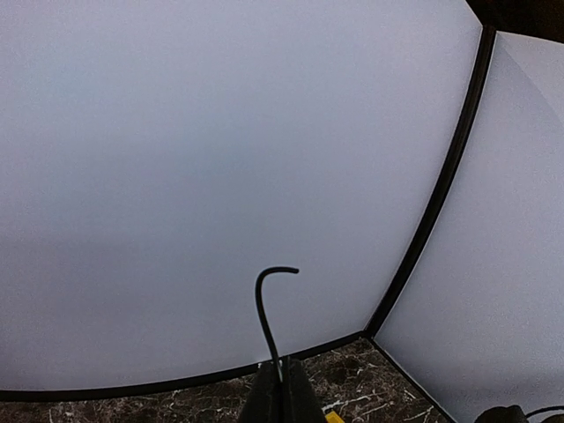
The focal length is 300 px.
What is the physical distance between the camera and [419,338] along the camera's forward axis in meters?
0.75

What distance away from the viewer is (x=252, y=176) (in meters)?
0.44

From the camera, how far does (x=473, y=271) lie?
0.63 meters

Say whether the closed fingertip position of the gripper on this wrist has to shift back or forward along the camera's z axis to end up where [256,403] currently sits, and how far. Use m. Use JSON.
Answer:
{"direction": "back", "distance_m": 0.026}

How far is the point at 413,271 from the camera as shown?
788 millimetres

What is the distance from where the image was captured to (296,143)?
1.490 ft

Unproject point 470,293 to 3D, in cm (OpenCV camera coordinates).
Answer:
(49.4, 20.5, 63.5)

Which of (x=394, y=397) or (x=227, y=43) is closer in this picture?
(x=227, y=43)

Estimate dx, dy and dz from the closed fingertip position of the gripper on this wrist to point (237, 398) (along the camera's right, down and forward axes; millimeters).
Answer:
(-79, 330, 449)

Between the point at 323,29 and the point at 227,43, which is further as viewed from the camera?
the point at 323,29

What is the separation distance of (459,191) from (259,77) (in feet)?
1.95

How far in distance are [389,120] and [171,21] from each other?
1.367 feet

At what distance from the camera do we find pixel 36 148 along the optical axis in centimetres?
27.3

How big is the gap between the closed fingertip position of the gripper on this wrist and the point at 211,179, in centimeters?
34.6

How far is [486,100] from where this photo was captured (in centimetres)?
59.3

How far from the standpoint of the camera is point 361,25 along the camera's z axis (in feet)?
1.34

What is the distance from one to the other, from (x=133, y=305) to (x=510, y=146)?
2.784ft

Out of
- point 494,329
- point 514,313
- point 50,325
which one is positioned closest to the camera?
point 50,325

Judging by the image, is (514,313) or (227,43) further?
(514,313)

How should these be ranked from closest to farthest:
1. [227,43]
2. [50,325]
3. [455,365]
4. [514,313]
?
1. [227,43]
2. [50,325]
3. [514,313]
4. [455,365]

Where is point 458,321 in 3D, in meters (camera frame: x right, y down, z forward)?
(0.480, 0.282, 0.653)

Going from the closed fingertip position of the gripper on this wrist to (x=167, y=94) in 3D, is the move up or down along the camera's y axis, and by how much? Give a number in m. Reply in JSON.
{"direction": "up", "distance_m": 0.196}

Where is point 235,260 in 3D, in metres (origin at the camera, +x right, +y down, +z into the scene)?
(-0.064, 0.079, 0.498)

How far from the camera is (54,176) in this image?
0.30 meters

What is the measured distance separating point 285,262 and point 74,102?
435 millimetres

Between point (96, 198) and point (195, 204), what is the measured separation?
13.8cm

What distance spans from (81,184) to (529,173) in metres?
0.84
